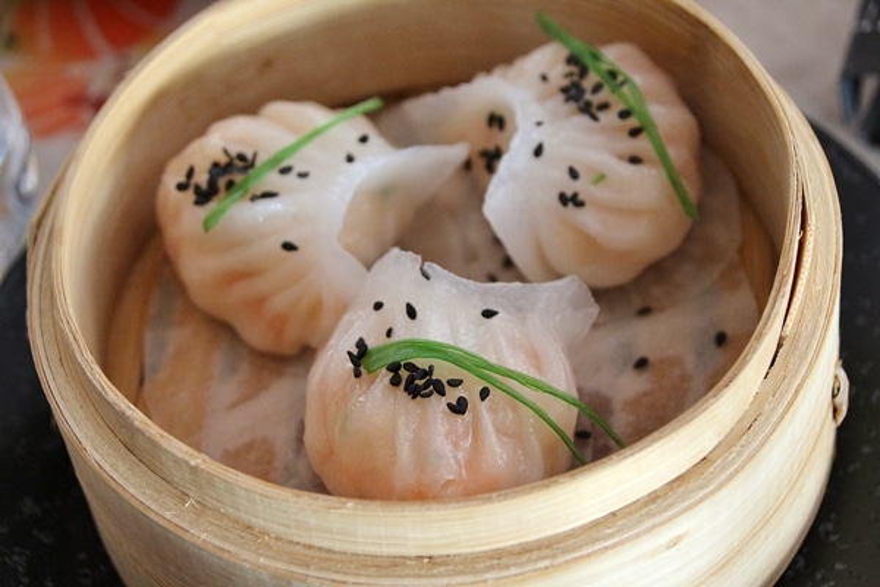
| the surface at x=870, y=232 vs the green chive garnish seen at x=487, y=377 nearer camera | The green chive garnish seen at x=487, y=377 |
| the translucent dumpling wrapper seen at x=566, y=160 range from camera | 13 inches |
| measured depth of the surface at x=137, y=209 | 13 inches |
